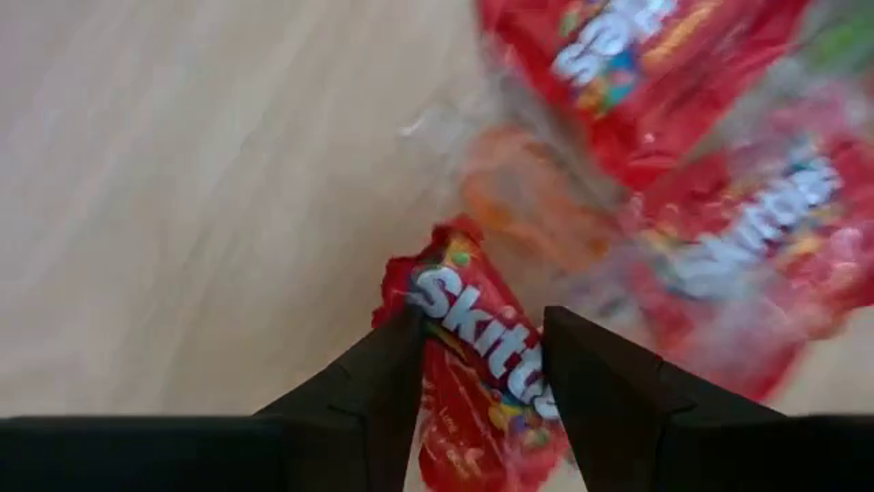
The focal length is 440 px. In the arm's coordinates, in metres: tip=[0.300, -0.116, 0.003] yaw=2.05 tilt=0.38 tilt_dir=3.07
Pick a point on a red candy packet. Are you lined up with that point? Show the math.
Red candy packet: pixel (477, 369)
Spot straight below the gripper: (481, 327)
Error right in the image: about -0.005 m
Error up in the image: about -0.007 m
Image right, in the arm's axes = (cos(yaw), sin(yaw)) = (cos(2.05), sin(2.05)) = (-0.461, 0.887)
Image up, in the arm's axes = (-sin(yaw), cos(yaw)) = (-0.887, -0.461)
Move = error right * image right + error up * image up = -0.005 * (-0.461, 0.887) + (-0.007) * (-0.887, -0.461) = (0.009, -0.001) m
Goal = tip + move = (0.300, -0.116) + (0.009, -0.001) = (0.309, -0.117) m
Distance to move = sqrt(0.009^2 + (-0.001)^2) = 0.009 m
Lined up (within 0.02 m)? 0.009 < 0.02, so yes
